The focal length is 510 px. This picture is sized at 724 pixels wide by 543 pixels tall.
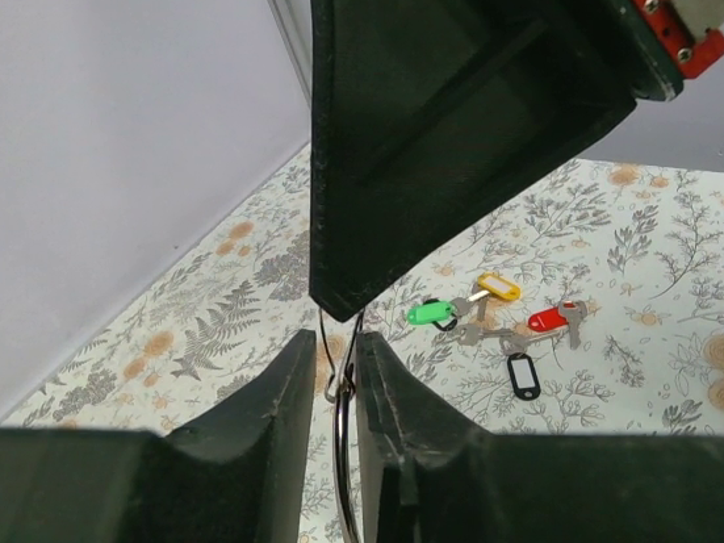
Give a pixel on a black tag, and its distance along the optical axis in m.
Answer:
(523, 377), 0.447 m

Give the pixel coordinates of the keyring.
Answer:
(344,463)

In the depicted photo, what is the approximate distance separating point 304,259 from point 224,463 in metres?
0.629

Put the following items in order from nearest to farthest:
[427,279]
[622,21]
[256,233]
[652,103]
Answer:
[622,21] < [427,279] < [652,103] < [256,233]

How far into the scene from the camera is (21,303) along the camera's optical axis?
0.630 metres

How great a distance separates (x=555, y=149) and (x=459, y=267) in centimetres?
47.1

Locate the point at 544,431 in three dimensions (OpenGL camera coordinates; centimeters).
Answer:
(14.6, -12.9, -41.0)

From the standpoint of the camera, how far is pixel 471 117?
10.8 cm

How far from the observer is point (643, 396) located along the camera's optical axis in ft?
1.340

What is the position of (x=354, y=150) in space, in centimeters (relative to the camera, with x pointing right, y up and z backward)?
(-0.2, 2.6, -11.1)

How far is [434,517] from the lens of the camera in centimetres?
4.4

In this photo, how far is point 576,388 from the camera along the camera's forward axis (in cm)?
42.9

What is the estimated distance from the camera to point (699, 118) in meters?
0.593

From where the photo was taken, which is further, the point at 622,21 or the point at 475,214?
the point at 475,214

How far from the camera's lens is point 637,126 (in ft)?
2.090

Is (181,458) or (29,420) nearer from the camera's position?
(181,458)

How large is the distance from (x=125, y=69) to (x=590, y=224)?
60.8 centimetres

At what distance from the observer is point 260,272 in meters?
0.674

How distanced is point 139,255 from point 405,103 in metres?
0.720
